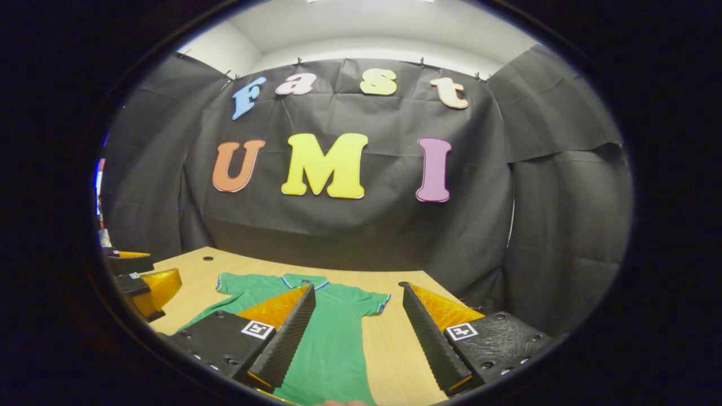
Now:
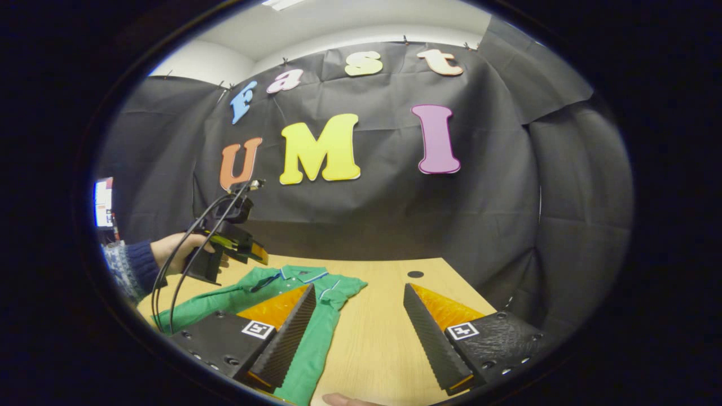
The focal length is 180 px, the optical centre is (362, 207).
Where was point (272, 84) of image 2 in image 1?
[282, 85]
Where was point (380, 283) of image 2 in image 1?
[377, 292]
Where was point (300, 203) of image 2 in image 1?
[301, 215]
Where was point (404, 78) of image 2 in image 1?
[413, 105]
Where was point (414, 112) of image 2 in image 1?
[420, 144]
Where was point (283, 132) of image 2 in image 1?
[290, 140]
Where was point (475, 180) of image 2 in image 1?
[459, 208]
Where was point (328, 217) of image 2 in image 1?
[328, 231]
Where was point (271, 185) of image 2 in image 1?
[271, 193]
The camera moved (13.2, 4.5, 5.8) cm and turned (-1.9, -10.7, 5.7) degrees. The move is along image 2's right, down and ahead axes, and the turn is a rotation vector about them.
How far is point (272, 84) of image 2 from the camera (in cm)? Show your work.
Same point in image 1: (282, 85)
Lens distortion: too large to triangulate
Estimated depth ≈ 72.1 cm
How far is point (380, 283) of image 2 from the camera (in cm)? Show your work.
Same point in image 1: (377, 292)
Lens distortion: too large to triangulate
Estimated depth ≈ 47.7 cm
